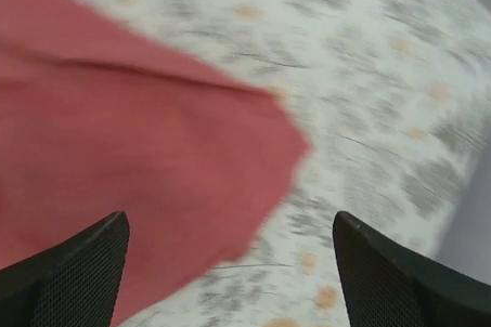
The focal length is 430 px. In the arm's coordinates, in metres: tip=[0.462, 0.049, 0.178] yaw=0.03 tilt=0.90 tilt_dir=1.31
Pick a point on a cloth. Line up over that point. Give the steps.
Cloth: pixel (39, 120)
Where the gripper would land: (154, 189)
Error right in the picture ≈ -0.075 m
Error up in the picture ≈ 0.046 m
Picture right, in the arm's axes = (cos(yaw), sin(yaw)) = (cos(0.03), sin(0.03)) = (1.000, 0.030)
Picture up, in the arm's axes = (-sin(yaw), cos(yaw)) = (-0.030, 1.000)
Move = error right × picture right + error up × picture up = -0.075 × (1.000, 0.030) + 0.046 × (-0.030, 1.000) = (-0.076, 0.044) m
Goal = tip + move = (0.462, 0.049) + (-0.076, 0.044) = (0.386, 0.093) m
Distance to move = √((-0.076)² + 0.044²) = 0.088 m
Lined up already (within 0.02 m)? 0.088 ≥ 0.02, so no
